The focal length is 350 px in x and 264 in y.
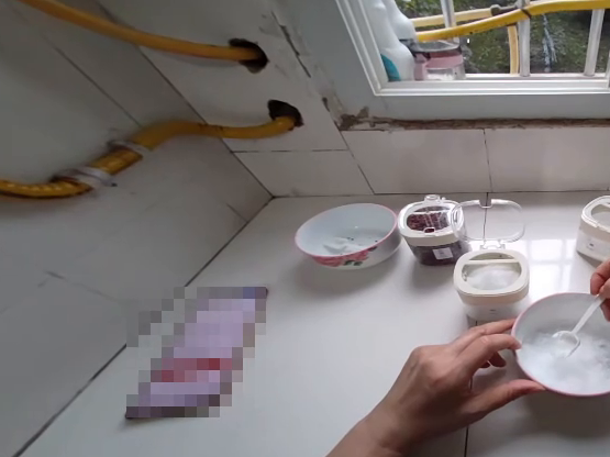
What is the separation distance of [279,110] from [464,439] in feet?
1.781

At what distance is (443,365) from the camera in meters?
0.251

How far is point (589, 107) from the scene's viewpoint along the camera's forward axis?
0.363 m

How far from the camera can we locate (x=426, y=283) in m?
0.426

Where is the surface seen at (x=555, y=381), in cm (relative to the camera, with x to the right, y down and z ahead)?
(18.6, 18.1, 24.7)

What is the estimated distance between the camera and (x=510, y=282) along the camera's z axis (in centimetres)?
30.0

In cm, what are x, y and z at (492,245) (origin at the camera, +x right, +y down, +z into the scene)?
(16.9, 2.5, 33.8)

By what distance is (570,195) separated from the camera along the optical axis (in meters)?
0.435

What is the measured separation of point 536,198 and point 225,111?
0.444m

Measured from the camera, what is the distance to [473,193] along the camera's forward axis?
541 millimetres

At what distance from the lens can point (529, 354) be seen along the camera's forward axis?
0.287m

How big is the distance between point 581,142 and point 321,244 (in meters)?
0.406

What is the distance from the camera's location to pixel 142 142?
1.782 feet

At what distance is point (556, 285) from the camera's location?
0.355 metres

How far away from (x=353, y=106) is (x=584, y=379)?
1.705 ft

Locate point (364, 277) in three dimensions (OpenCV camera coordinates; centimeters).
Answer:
(6.1, 8.3, 48.9)
